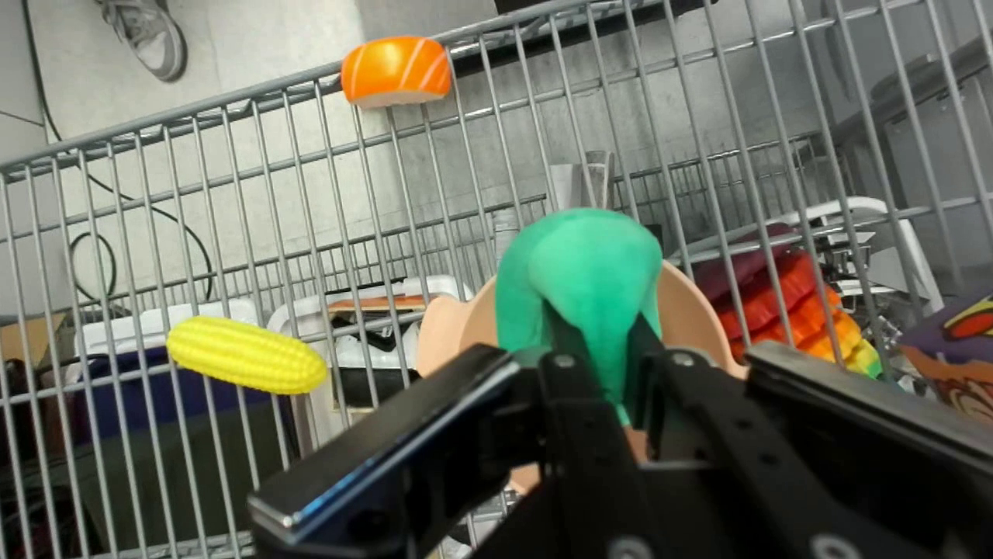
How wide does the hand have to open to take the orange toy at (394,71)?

3 centimetres.

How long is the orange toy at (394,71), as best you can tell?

6 centimetres.

